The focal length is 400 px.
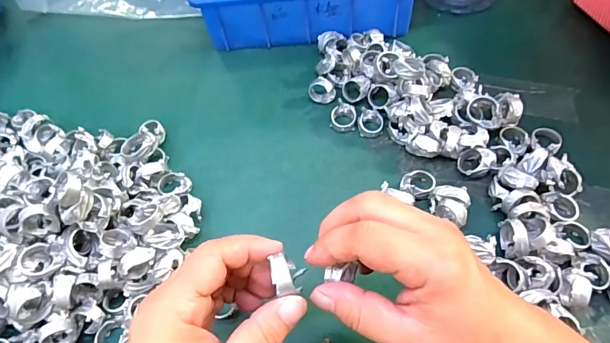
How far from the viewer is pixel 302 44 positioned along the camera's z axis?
1.461ft

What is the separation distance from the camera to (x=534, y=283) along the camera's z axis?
26.9 cm

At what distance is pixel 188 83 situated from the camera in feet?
1.428

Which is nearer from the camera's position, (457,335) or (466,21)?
(457,335)

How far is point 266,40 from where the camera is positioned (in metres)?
0.444

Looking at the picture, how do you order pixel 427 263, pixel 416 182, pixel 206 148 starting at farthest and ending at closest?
pixel 206 148
pixel 416 182
pixel 427 263

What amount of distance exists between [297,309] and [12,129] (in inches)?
14.53

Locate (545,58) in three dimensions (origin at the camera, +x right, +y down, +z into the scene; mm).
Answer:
(250, -117, 413)

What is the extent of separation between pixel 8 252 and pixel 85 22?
369 millimetres

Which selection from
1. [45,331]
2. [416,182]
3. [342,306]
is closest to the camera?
[342,306]

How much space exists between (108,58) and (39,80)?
79 mm

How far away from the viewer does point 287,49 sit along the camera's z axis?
44.7 cm

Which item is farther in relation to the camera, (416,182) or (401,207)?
(416,182)

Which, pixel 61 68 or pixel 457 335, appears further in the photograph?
pixel 61 68

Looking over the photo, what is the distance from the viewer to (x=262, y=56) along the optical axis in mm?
448

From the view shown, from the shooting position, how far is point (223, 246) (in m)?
0.205

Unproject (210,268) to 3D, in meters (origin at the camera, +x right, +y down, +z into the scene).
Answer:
(-0.047, 0.048, 0.198)

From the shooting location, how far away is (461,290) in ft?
0.597

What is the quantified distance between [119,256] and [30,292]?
2.33 inches

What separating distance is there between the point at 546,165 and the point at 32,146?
1.495 ft

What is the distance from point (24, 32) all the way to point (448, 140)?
0.540 meters

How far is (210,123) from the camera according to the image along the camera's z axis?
15.88 inches

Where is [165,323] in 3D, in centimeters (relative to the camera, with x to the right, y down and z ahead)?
(-6.4, 7.0, 18.3)
